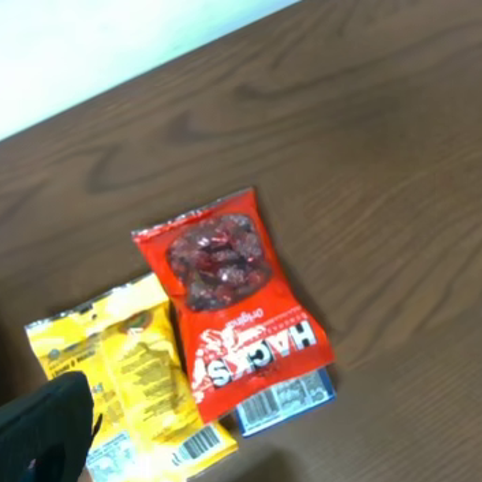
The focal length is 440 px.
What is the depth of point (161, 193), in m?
0.41
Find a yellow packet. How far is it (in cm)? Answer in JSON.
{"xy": [108, 339], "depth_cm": 35.1}
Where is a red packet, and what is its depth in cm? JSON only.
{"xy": [254, 339], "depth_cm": 34.6}
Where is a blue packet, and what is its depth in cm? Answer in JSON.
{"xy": [294, 396], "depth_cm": 33.8}
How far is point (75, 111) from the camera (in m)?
0.45
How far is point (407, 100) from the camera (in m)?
0.42
